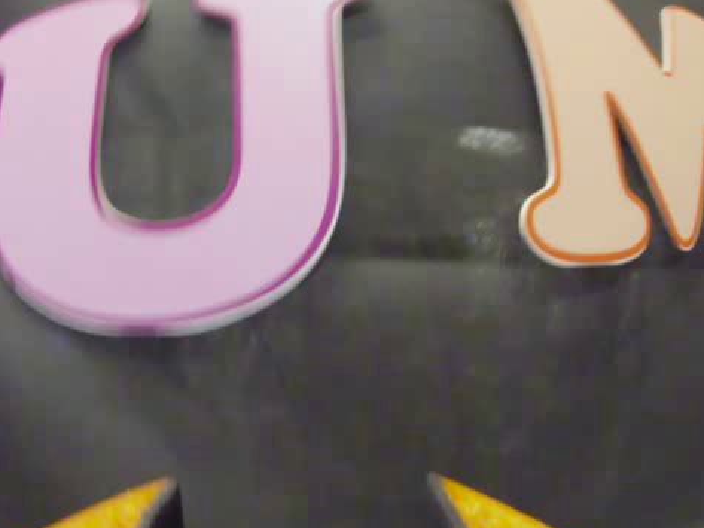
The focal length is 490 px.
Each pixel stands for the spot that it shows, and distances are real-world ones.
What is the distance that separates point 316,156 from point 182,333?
0.153 metres

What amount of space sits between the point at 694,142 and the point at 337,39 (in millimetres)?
302

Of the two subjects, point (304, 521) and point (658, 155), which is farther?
point (658, 155)

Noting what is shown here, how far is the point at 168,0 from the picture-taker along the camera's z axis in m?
0.313

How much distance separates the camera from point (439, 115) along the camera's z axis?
312 mm

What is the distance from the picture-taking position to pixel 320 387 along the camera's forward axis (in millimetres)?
292

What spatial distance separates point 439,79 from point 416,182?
91 mm

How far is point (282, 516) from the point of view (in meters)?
0.281

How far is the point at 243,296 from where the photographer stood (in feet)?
0.963

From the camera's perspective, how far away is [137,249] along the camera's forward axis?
0.293 m

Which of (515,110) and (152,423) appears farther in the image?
(515,110)

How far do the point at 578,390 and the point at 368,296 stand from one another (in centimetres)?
16.6

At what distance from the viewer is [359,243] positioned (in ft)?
0.986

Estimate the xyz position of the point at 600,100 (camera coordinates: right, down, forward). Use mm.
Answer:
(188, -146, 316)

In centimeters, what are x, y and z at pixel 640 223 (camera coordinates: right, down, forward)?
(21.1, -3.9, 31.2)

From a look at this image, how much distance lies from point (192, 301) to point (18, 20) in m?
0.349

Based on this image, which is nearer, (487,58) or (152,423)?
(152,423)

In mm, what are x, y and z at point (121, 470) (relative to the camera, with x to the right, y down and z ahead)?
(-157, 159, 278)

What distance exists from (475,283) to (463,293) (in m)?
0.011

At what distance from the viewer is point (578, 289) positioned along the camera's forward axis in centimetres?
30.8

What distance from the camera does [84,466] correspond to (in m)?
0.276
